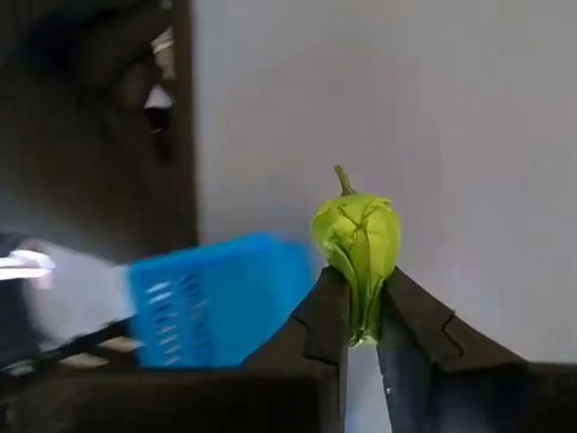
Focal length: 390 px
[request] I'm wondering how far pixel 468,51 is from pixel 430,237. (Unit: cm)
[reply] 10.5 centimeters
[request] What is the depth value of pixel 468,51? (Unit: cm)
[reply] 20.1 centimeters
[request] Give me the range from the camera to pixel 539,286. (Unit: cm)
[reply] 19.9 centimeters
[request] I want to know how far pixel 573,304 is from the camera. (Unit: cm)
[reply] 19.1 centimeters
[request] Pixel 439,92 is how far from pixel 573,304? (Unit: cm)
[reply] 13.6 centimeters
